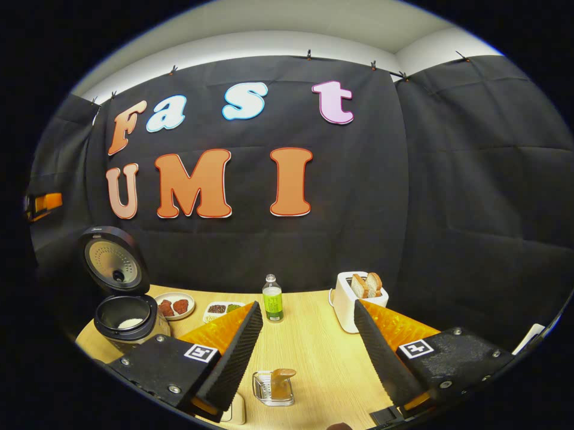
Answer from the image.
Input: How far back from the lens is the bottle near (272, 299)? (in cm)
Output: The depth is 52.7 cm.
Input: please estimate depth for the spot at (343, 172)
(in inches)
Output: About 29.0 in from the camera.
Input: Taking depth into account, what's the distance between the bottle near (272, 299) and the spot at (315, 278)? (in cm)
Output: My estimate is 33.5 cm.
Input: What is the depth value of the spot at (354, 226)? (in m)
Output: I'd say 0.777 m.
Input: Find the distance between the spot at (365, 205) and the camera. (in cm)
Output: Roughly 76.3 cm.
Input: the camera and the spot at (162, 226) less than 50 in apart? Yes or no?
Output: Yes.
